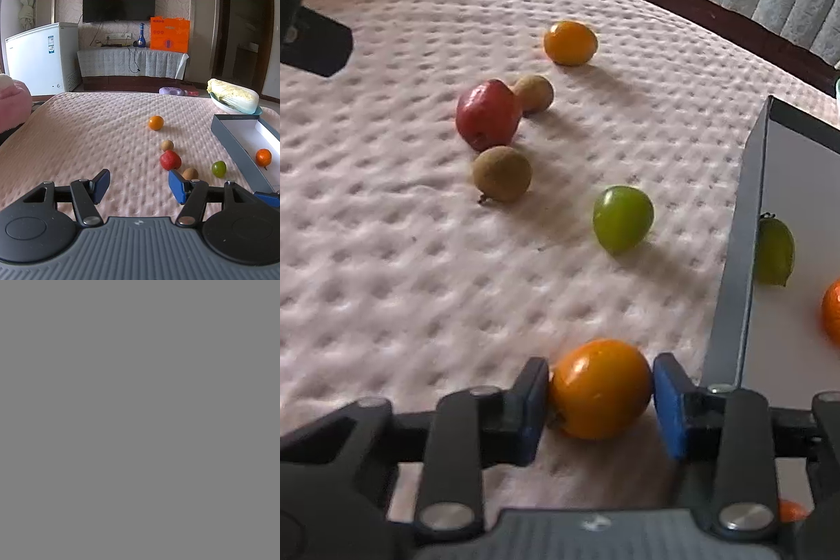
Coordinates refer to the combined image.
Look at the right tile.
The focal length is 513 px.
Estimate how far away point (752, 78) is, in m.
0.43
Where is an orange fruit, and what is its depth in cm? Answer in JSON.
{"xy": [599, 398], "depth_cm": 13.4}
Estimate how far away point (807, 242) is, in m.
0.27
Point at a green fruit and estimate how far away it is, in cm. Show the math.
Location: (774, 252)
Edges: (772, 285), (778, 218)
Size in the image = sqrt((778 - 772)^2 + (285 - 218)^2) = 67 px
True size ≈ 3.2 cm
Distance = focal length * true size / size in the image = 513 * 3.2 / 67 = 24.5 cm
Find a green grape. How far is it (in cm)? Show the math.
Location: (623, 218)
Edges: (597, 242), (645, 194)
Size in the image = sqrt((645 - 597)^2 + (242 - 194)^2) = 68 px
True size ≈ 3.0 cm
Distance = focal length * true size / size in the image = 513 * 3.0 / 68 = 22.6 cm
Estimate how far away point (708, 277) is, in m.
0.24
